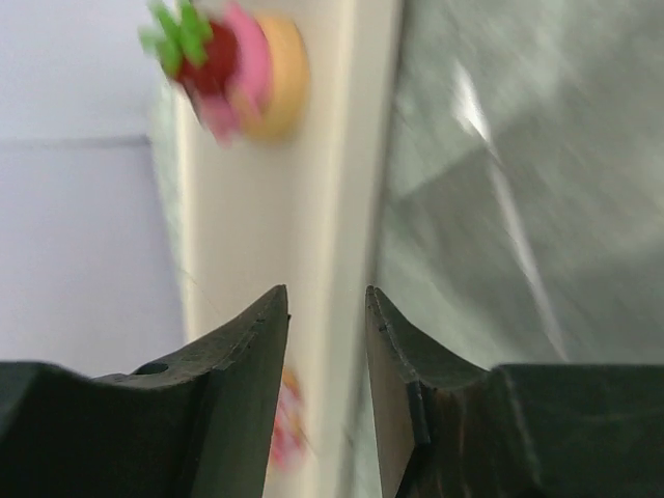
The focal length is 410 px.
Input: farther from camera: the spot at [505, 162] or the spot at [54, 326]?
Output: spot at [54, 326]
Input: Work out how far the spot at [513, 142] is from the camera's viewpoint. Measure in cm. Leave out the unit.
Output: 12.9
Input: For this image, is the spot at [580, 256] less than 20 centimetres away from the camera? Yes or no?
Output: yes
Input: Judging from the image, how far is the spot at [573, 109] from the spot at [628, 72], in cm? Leave out the unit.
Output: 1.5
Input: What is the depth value of the spot at [100, 47], in cm? Leave out the unit.
Output: 47.7
